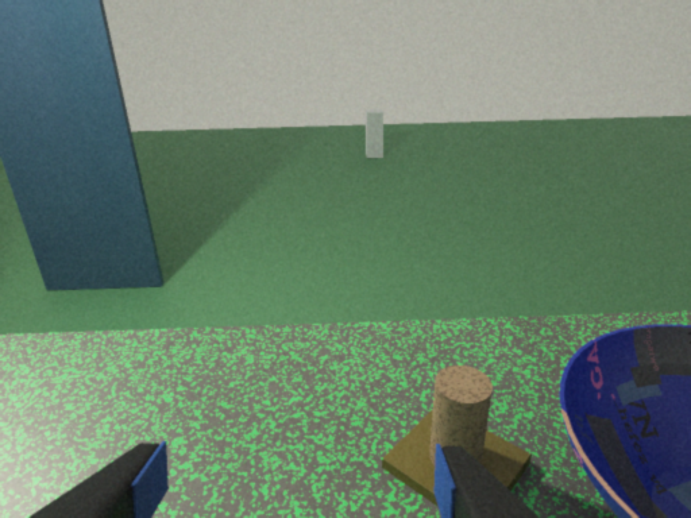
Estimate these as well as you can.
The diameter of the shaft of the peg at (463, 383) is 3 centimeters.
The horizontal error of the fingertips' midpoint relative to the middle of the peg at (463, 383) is 15 centimeters.
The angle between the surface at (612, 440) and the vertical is 47°.
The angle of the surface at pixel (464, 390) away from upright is 90°.
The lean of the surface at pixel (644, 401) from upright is 47°.
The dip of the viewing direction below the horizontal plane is 27°.
